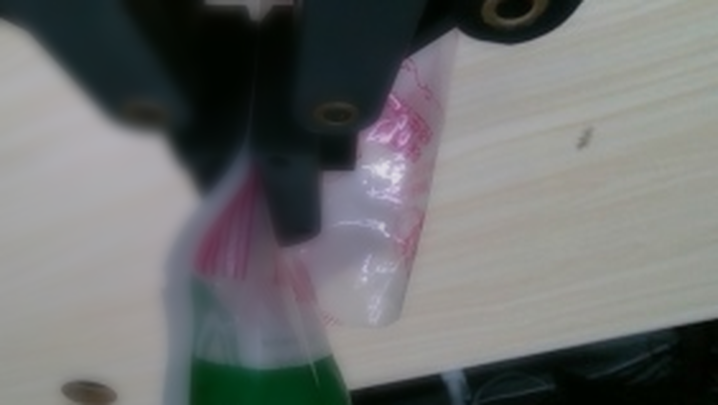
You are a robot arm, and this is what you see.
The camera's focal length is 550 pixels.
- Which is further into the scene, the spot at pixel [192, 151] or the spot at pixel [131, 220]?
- The spot at pixel [131, 220].
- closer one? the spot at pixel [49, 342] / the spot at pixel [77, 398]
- The spot at pixel [49, 342].
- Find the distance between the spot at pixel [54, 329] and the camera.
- 414 millimeters.
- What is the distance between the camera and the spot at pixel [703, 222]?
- 365 millimeters.
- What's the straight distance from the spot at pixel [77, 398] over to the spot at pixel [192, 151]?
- 517 millimeters.
